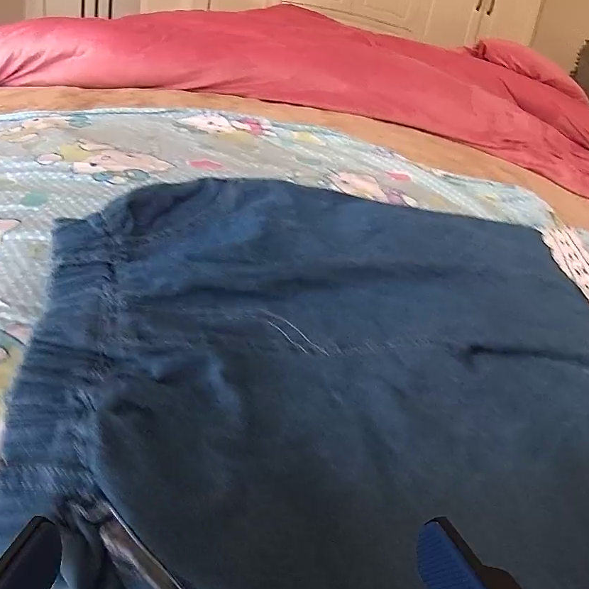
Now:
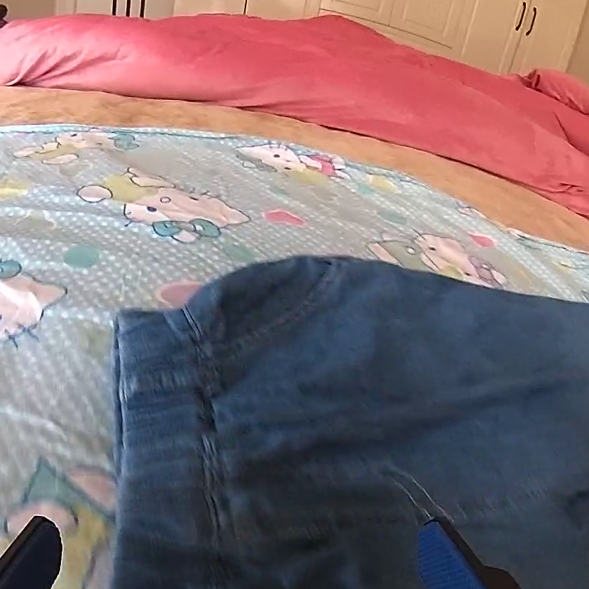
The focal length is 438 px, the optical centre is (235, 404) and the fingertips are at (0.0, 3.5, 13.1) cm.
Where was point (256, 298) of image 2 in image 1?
[162, 207]
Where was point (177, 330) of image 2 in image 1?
[95, 226]
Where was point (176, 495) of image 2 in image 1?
[76, 317]
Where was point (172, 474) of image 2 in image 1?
[75, 306]
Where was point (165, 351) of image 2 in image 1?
[85, 241]
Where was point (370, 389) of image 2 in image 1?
[254, 262]
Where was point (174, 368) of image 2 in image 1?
[90, 250]
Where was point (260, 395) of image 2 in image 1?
[154, 262]
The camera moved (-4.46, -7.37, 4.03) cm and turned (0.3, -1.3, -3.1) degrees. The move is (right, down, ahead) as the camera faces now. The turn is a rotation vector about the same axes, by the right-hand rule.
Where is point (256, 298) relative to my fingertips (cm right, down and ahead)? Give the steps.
Match in image 1: (162, 207)
Lens distortion: too large to triangulate
Estimated depth: about 21.9 cm
Right of the camera = (x - centre x) * depth / focal length = (256 - 235) * 21.9 / 438 = 1.1 cm
Down from the camera = (y - centre y) * depth / focal length = (298 - 404) * 21.9 / 438 = -5.3 cm
From the fingertips = (right, down, depth) - fingertips = (1.1, -5.3, 21.9) - (0.0, 3.5, 13.1) = (1.1, -8.8, 8.8) cm
Between the fingers? no
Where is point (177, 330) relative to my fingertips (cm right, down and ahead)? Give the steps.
Match in image 1: (95, 226)
Lens distortion: too large to triangulate
Estimated depth: about 19.3 cm
Right of the camera = (x - centre x) * depth / focal length = (177 - 235) * 19.3 / 438 = -2.6 cm
Down from the camera = (y - centre y) * depth / focal length = (330 - 404) * 19.3 / 438 = -3.3 cm
From the fingertips = (right, down, depth) - fingertips = (-2.6, -3.3, 19.3) - (0.0, 3.5, 13.1) = (-2.6, -6.8, 6.2) cm
Between the fingers? no
